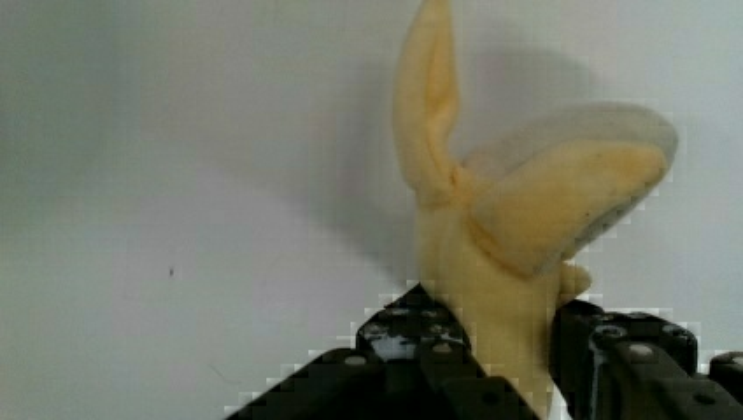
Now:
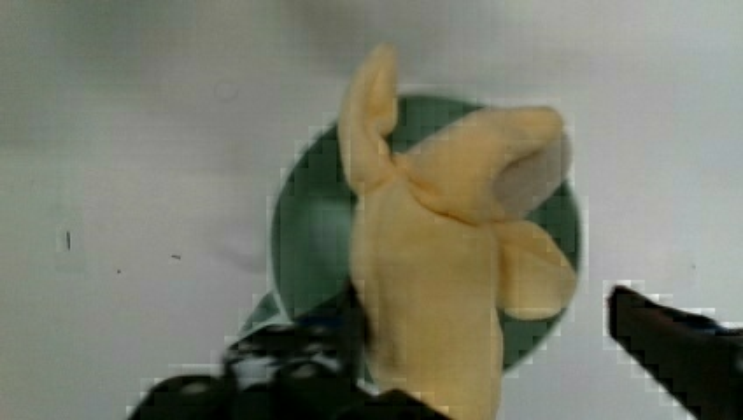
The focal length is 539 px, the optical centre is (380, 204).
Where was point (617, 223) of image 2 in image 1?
out of view
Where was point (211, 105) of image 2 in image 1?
out of view
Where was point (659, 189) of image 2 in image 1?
out of view
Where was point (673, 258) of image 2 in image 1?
out of view
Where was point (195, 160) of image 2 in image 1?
out of view
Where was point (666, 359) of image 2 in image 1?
on the gripper
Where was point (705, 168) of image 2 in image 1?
out of view
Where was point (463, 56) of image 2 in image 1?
out of view
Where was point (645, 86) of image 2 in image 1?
out of view
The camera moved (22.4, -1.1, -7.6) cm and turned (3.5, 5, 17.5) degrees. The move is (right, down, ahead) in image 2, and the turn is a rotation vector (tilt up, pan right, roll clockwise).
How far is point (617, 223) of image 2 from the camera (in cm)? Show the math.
In image 1: out of view, so can't triangulate
Estimated depth ≈ 28.5 cm
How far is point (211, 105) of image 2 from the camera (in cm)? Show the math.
In image 1: out of view, so can't triangulate
Estimated depth ≈ 28.6 cm
